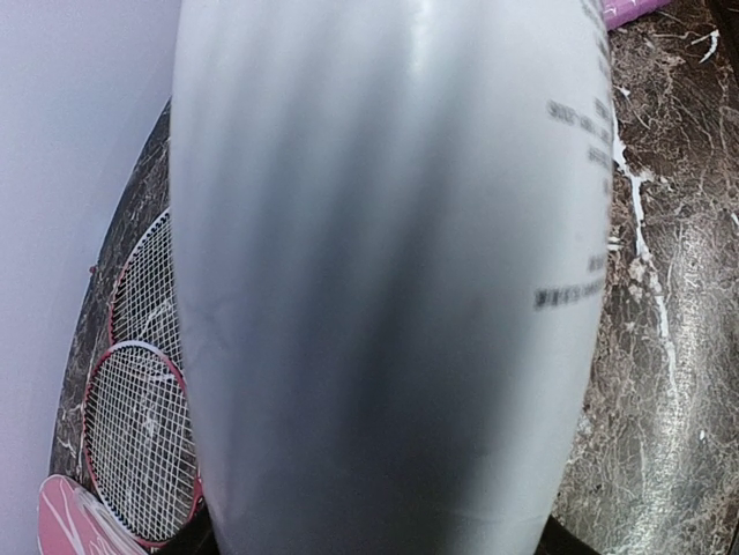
(1) If you measured from the camera, would the surface at (x=621, y=15) or the surface at (x=144, y=308) be closer?
Solution: The surface at (x=621, y=15) is closer.
(2) Depth check: is the surface at (x=109, y=452) in front of the surface at (x=103, y=143) from the camera's point of view?
Solution: yep
(3) Tell me how far it is between the surface at (x=99, y=482) and the surface at (x=691, y=362).
Solution: Close to 21.7 inches.
(4) Is the surface at (x=99, y=482) more in the foreground than the surface at (x=134, y=91)?
Solution: yep
